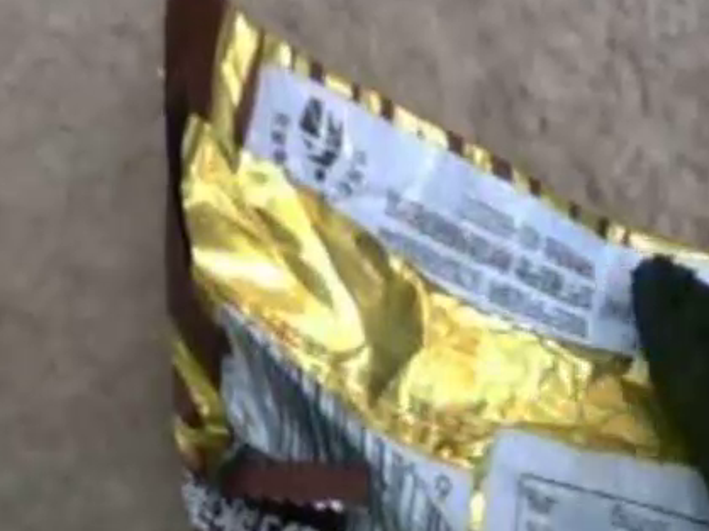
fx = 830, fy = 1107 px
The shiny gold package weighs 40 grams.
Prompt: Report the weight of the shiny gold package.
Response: 40 grams

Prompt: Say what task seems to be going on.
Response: It looks like a package is being handled or picked up, though the exact task isn't clear.

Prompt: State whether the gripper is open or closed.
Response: It can't be determined, since only a dark shape that may be one finger is visible at the right edge.

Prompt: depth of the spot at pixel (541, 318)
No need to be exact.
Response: 5 in

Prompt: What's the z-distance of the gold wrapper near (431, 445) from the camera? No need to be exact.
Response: 4 in

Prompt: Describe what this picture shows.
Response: A crinkled, shiny gold package with brown edges and white printed panels is seen close up against a plain grey-brown surface, with a dark object at the right edge.

